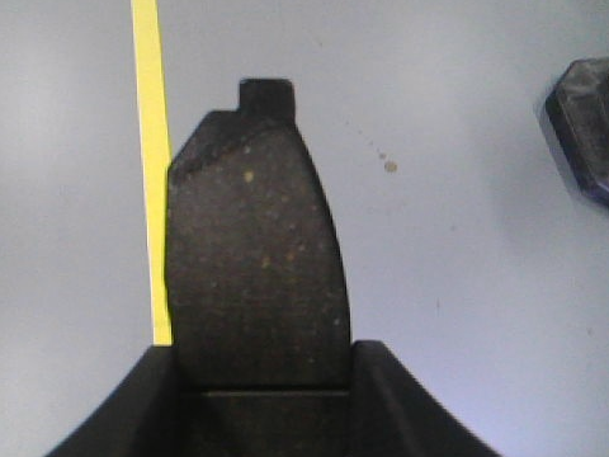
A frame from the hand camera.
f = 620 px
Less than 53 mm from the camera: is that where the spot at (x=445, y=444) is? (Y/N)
N
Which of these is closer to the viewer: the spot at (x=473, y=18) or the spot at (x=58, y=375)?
The spot at (x=58, y=375)
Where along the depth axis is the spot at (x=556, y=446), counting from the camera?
1058 mm
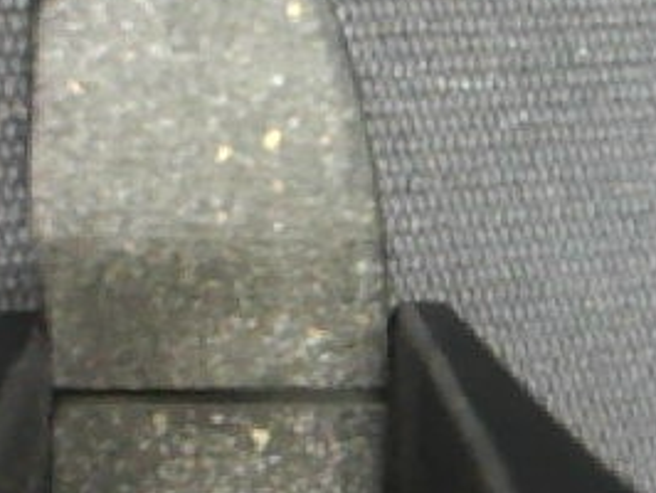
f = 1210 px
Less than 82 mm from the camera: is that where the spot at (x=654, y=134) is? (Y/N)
N
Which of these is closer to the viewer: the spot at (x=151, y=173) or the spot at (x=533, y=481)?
The spot at (x=533, y=481)
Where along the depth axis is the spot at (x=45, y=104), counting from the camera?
116 mm
